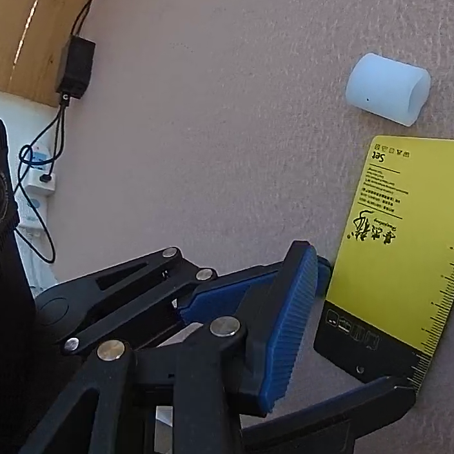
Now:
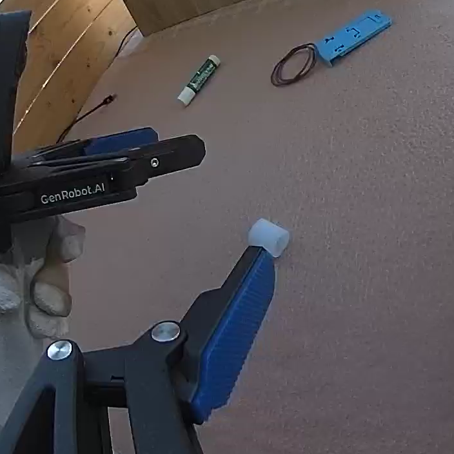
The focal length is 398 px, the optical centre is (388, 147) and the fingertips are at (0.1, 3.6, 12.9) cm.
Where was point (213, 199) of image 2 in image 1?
[270, 37]
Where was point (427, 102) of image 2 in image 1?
out of view
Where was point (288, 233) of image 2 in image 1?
[427, 74]
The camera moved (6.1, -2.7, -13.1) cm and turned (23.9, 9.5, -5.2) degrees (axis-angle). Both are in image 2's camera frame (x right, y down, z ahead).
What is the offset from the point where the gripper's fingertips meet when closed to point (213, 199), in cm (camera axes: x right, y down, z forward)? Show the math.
Same point in image 1: (270, 37)
Lens distortion: too large to triangulate
Depth by eye ≈ 32.1 cm
Right of the camera ≈ -15.3 cm
Down from the camera ≈ 4.5 cm
From the fingertips = (right, down, depth) - fingertips = (-15.3, 4.5, 32.1) - (0.1, 3.6, 12.9) = (-15.4, 0.9, 19.2) cm
Between the fingers? no
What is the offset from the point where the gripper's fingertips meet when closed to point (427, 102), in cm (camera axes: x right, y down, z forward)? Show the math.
Same point in image 1: out of view, so can't triangulate
Depth by eye ≈ 30.4 cm
Right of the camera = (x - centre x) × depth / focal length = (427 - 388) × 30.4 / 398 = 3.0 cm
Down from the camera = (y - centre y) × depth / focal length = (102 - 147) × 30.4 / 398 = -3.4 cm
From the fingertips = (right, down, depth) - fingertips = (3.0, -3.4, 30.4) - (0.1, 3.6, 12.9) = (2.9, -7.0, 17.5) cm
Between the fingers? no
